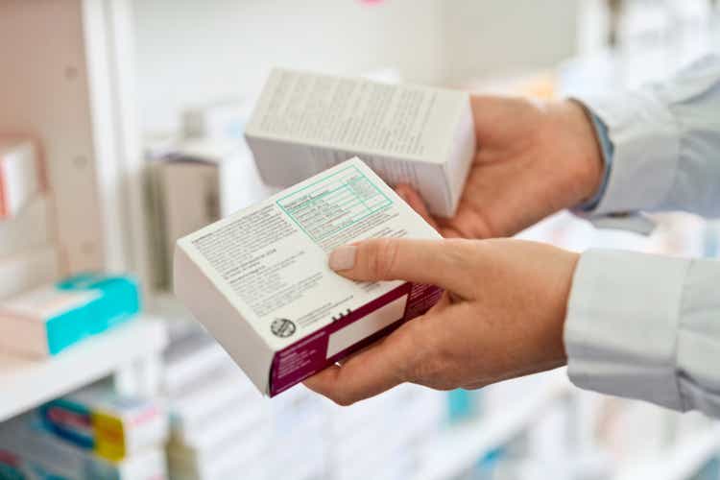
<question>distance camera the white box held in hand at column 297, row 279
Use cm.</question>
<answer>About 64.6 centimetres.</answer>
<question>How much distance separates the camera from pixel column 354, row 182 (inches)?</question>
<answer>About 27.2 inches.</answer>
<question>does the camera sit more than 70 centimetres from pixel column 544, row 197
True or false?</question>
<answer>True.</answer>
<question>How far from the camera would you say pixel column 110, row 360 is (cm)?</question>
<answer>About 81.5 centimetres.</answer>
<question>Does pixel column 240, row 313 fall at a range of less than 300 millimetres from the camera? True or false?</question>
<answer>False.</answer>
